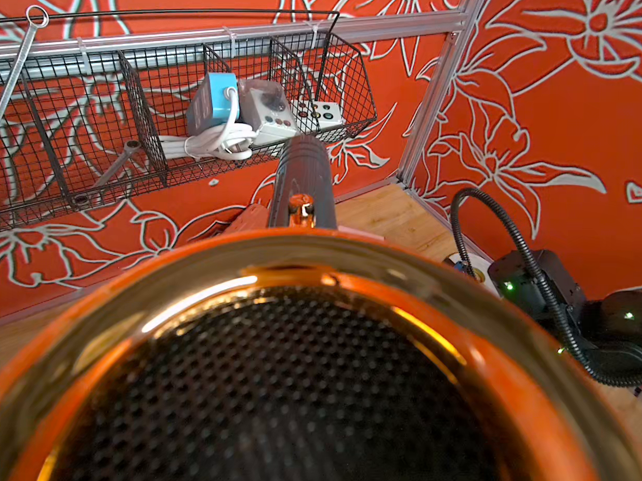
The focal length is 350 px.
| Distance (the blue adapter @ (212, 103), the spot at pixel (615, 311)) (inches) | 18.4 |
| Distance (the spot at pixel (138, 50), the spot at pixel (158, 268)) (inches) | 18.8 |
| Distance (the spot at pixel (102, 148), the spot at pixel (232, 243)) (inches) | 20.8 |
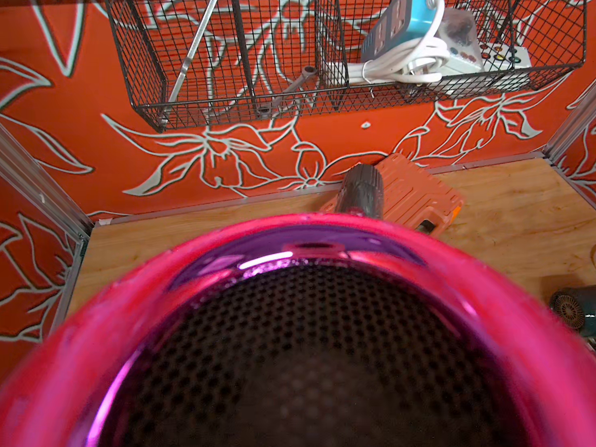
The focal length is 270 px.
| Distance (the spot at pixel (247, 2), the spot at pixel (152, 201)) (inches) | 15.4 |
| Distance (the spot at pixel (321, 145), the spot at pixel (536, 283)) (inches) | 19.0 |
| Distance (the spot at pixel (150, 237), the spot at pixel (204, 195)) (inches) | 5.2 |
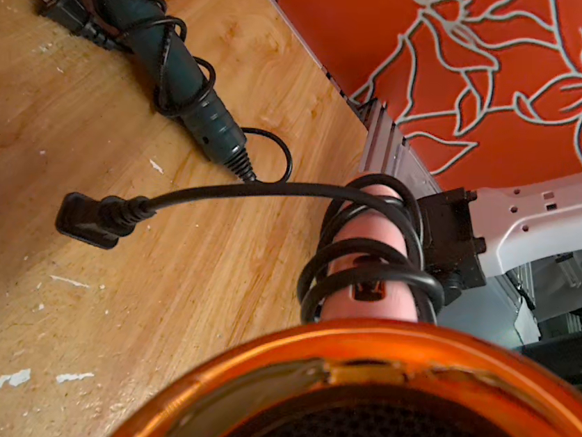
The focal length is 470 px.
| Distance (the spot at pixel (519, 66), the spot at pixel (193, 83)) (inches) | 17.8 |
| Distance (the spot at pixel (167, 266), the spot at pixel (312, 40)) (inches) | 17.3 |
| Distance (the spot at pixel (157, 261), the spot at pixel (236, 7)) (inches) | 11.7 |
